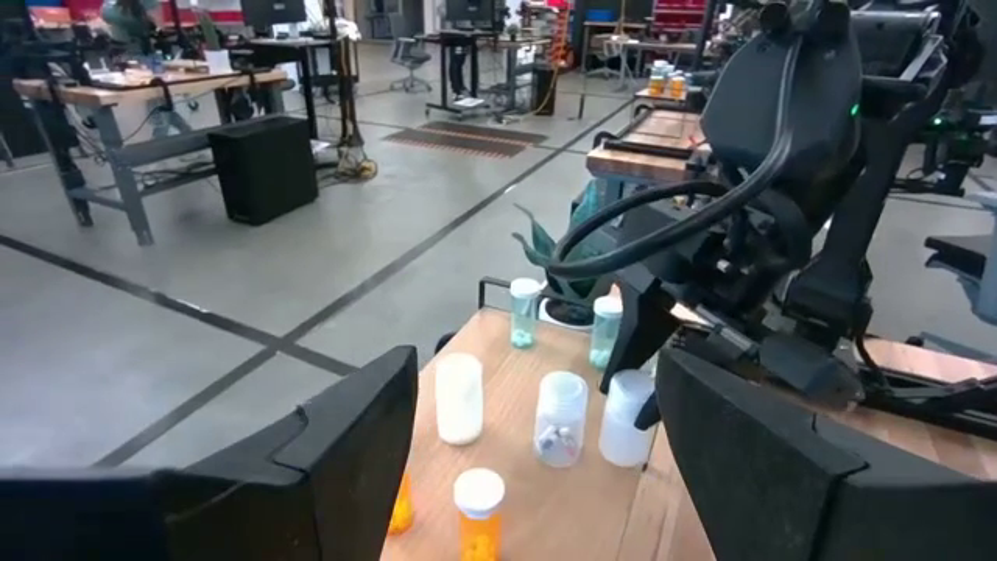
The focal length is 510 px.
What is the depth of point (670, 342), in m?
0.345
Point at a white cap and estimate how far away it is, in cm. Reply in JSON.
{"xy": [479, 485], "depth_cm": 26.4}
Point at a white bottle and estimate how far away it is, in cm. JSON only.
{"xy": [458, 366], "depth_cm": 35.6}
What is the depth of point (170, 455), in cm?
160.8
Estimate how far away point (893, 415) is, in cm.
61.9
